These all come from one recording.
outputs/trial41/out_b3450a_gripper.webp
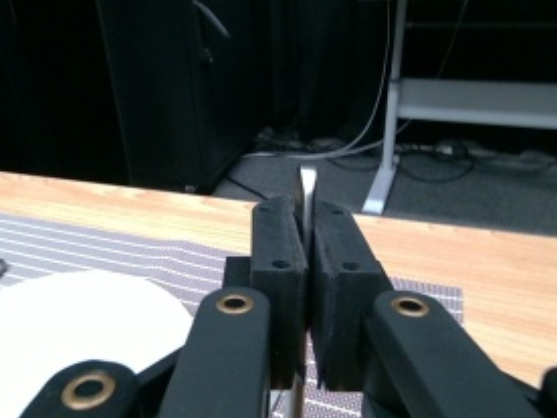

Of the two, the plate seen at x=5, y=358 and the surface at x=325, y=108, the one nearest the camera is the plate seen at x=5, y=358.
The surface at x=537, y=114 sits 4.9 ft from the camera.
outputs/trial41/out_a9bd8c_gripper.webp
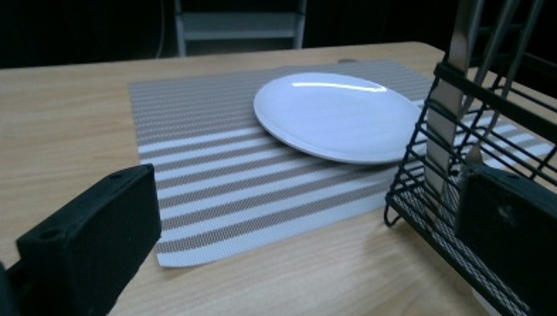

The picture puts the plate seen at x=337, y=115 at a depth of 1.2 ft.
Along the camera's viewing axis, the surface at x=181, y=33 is 5.4 ft out.
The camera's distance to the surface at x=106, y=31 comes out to 5.6 ft.
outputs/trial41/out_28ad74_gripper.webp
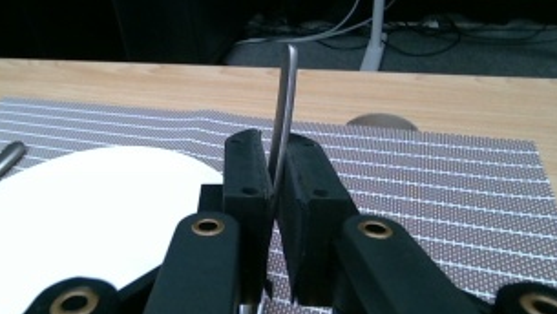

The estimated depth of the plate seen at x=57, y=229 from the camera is 0.7 ft.
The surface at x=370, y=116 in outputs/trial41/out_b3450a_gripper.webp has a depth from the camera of 6.1 ft.
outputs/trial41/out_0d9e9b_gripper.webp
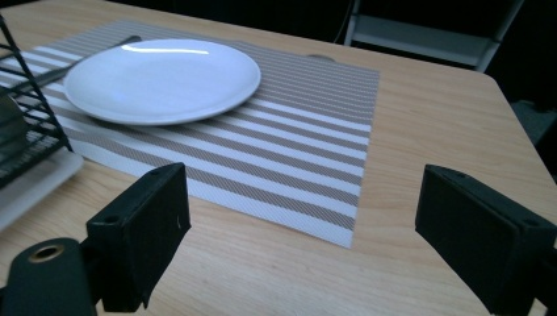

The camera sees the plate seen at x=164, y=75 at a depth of 1.1 ft.
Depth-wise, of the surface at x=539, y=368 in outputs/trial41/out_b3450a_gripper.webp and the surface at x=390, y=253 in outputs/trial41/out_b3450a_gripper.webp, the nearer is the surface at x=539, y=368 in outputs/trial41/out_b3450a_gripper.webp.
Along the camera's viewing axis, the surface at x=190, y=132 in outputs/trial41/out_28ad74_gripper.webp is 1.0 ft out.
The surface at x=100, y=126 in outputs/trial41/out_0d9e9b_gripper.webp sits 0.9 ft from the camera.
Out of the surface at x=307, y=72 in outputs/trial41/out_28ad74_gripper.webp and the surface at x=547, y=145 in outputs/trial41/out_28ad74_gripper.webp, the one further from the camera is the surface at x=307, y=72 in outputs/trial41/out_28ad74_gripper.webp.
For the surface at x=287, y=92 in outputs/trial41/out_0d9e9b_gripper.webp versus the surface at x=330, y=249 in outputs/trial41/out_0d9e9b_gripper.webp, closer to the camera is the surface at x=330, y=249 in outputs/trial41/out_0d9e9b_gripper.webp.
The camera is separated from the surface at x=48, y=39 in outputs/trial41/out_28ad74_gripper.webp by 4.2 ft.
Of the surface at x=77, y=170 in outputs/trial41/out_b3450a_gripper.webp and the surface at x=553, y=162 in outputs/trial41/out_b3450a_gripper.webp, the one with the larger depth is the surface at x=553, y=162 in outputs/trial41/out_b3450a_gripper.webp.
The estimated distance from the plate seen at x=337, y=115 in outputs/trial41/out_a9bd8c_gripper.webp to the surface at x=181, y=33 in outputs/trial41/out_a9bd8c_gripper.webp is 5.0 ft.
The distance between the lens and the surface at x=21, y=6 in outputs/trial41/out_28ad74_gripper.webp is 3.8 ft.
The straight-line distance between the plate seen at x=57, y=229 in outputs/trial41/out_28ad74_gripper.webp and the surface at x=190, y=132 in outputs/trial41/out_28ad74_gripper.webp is 0.4 ft.
